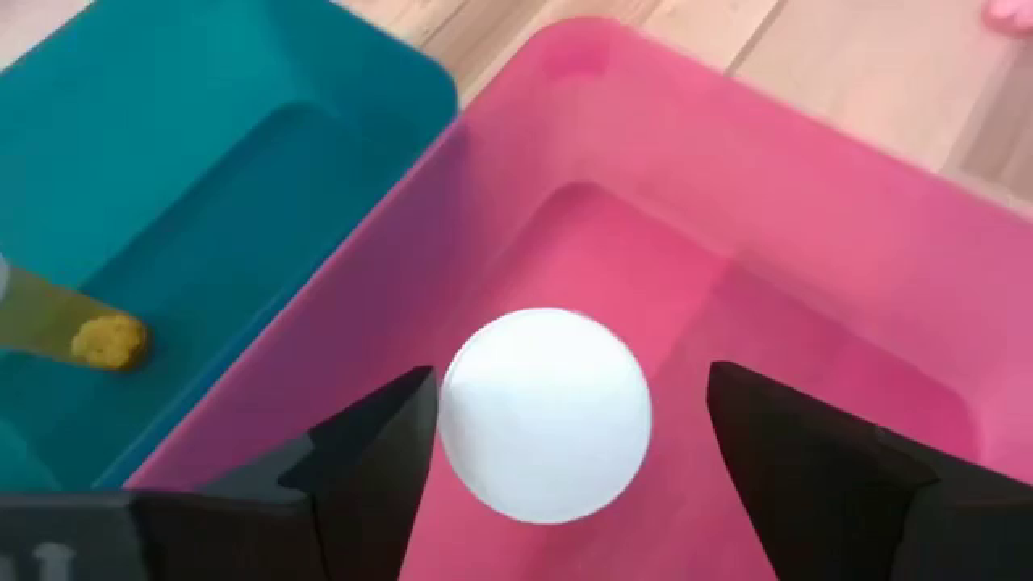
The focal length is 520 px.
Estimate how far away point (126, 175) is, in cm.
19.7
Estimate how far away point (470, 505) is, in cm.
16.9
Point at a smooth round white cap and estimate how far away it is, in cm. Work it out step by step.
Pixel: (546, 415)
Opposite edges: (544, 307), (544, 523)
Apparent size = 523 - 307 = 216 px
True size ~ 4.4 cm
Distance = focal length * true size / apparent size = 520 * 4.4 / 216 = 10.6 cm
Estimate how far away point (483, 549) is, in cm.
16.5
